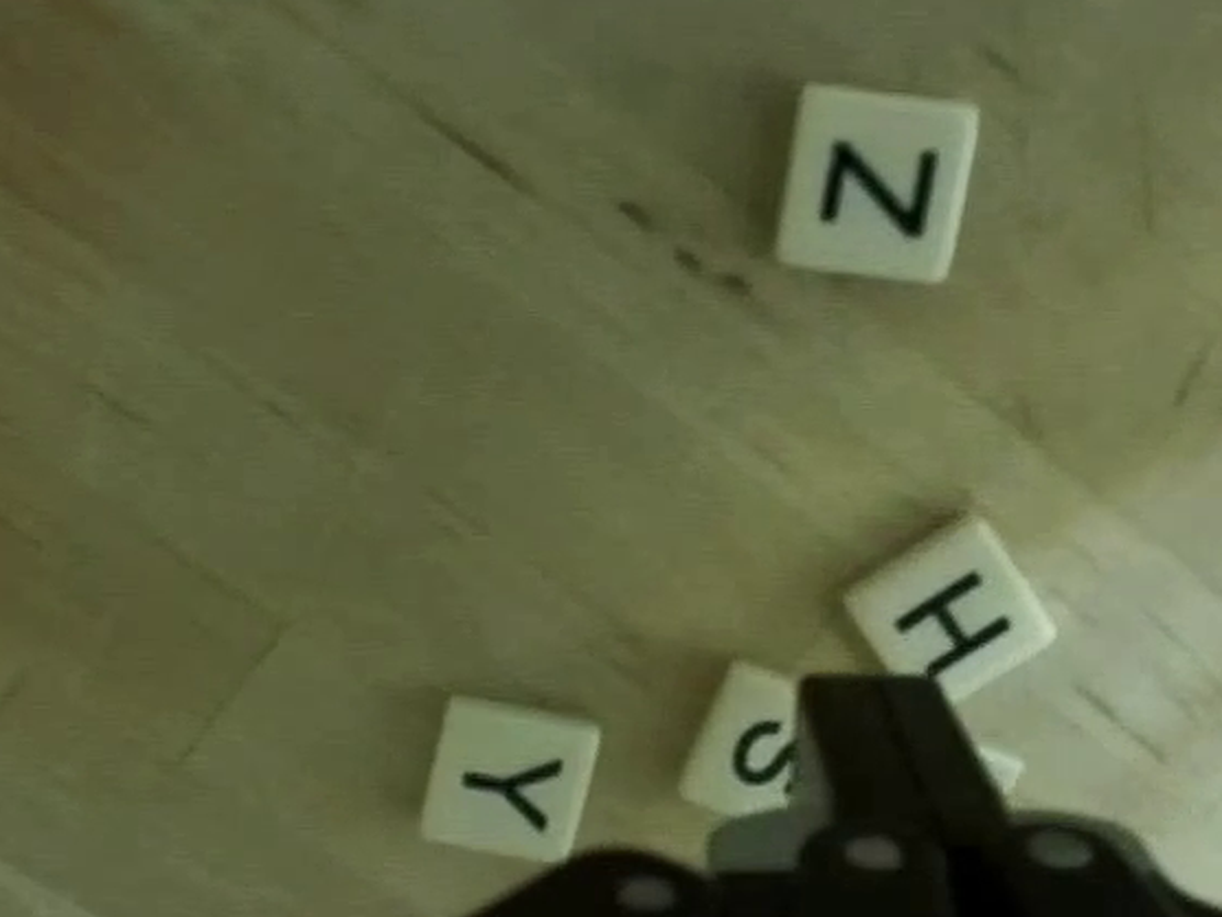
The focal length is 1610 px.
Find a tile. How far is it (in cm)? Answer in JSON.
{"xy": [876, 178], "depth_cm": 17.0}
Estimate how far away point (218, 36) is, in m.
0.167
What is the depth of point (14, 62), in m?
0.167
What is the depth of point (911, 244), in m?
0.173
